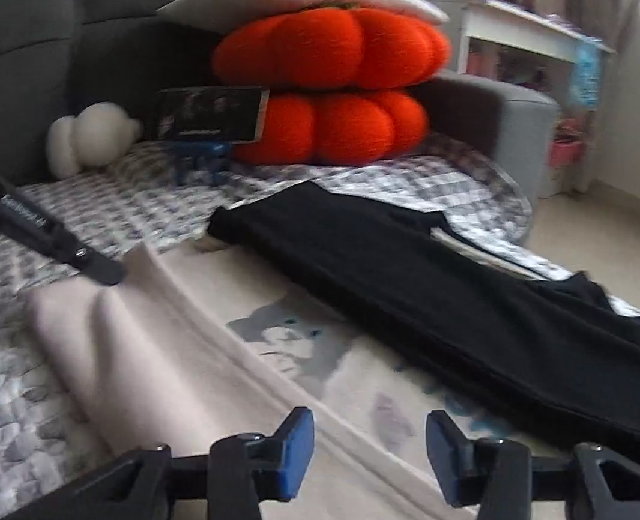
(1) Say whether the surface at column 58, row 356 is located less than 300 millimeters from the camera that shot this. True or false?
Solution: true
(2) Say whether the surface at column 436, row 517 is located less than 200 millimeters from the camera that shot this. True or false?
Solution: true
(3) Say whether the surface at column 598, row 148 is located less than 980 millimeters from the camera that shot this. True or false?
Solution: false
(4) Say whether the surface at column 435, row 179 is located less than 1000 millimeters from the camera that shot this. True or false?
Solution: true
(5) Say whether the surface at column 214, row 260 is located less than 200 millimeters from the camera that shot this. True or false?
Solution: false
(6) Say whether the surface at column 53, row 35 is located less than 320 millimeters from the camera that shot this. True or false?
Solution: false
